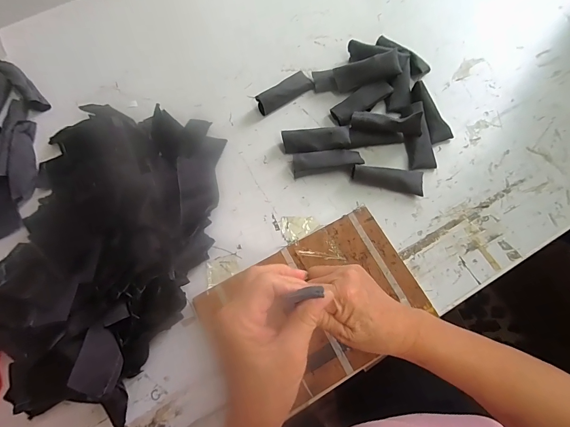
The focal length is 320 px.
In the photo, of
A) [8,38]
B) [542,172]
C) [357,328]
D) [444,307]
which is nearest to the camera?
[357,328]

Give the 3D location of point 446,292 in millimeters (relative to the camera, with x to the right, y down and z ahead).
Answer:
(221, 108, 422)

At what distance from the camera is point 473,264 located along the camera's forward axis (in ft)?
1.416

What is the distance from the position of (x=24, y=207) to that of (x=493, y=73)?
0.797 meters

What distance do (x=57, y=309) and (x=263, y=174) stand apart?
0.310 meters

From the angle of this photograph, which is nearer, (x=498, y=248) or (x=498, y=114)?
(x=498, y=248)

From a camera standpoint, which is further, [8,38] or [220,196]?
[8,38]

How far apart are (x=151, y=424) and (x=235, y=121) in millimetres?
444

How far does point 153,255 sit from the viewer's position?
0.394 meters

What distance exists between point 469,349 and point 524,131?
0.402 meters

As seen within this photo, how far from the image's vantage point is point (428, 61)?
1.804ft

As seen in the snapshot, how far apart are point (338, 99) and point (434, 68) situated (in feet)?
0.615

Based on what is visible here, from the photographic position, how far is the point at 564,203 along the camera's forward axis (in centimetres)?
45.2

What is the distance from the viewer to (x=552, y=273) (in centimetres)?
72.8

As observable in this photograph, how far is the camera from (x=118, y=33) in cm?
64.6

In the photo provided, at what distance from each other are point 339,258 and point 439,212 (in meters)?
0.170

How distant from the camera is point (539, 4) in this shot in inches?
23.27

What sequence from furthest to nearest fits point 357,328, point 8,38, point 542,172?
point 8,38
point 542,172
point 357,328

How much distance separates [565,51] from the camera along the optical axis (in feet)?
1.788

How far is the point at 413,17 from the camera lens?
596 mm

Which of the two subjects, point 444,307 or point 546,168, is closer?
point 444,307

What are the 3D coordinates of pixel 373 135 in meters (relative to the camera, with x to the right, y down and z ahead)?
(0.141, -0.124, 0.493)

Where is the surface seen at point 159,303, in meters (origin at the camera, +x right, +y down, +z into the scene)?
(-0.155, 0.112, 0.401)
